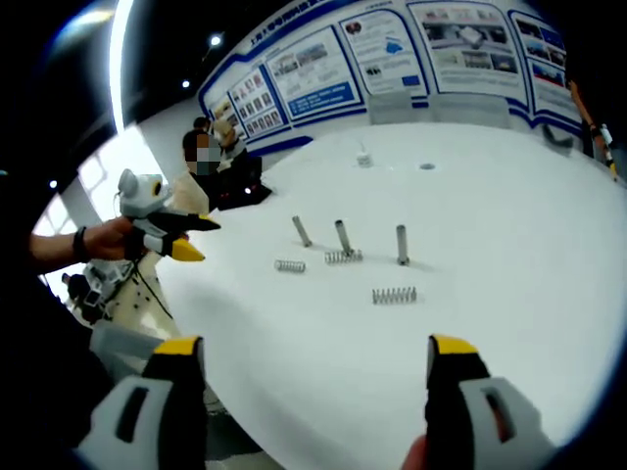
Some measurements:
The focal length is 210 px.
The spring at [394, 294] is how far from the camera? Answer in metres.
It's about 0.22 metres away.
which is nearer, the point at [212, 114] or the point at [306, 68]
Going with the point at [306, 68].
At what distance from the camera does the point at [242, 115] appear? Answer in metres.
It's about 2.93 metres away.
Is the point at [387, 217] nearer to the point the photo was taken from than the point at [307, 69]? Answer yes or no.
Yes.
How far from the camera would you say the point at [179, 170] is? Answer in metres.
Roughly 3.39 metres.
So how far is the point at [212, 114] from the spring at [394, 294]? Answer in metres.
About 4.77 metres.
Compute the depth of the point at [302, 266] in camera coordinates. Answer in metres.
Somewhere near 0.31 metres.
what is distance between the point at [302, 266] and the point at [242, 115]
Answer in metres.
My estimate is 3.70 metres.
